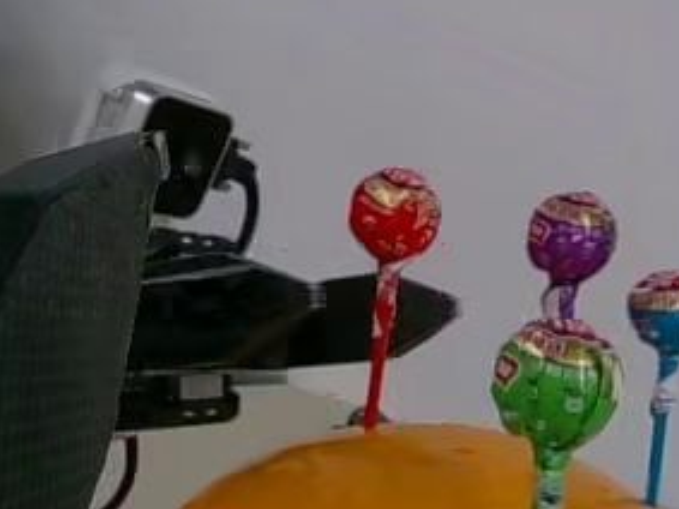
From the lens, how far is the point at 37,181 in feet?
0.262

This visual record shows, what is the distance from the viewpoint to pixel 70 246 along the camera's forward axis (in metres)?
0.079

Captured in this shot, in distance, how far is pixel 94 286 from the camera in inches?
3.39

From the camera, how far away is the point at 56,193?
0.077 meters

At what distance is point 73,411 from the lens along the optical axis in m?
0.084

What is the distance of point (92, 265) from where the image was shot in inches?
3.35

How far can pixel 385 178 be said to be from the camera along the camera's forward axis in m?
0.259

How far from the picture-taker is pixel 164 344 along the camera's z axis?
26.9 centimetres

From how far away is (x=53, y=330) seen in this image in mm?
77
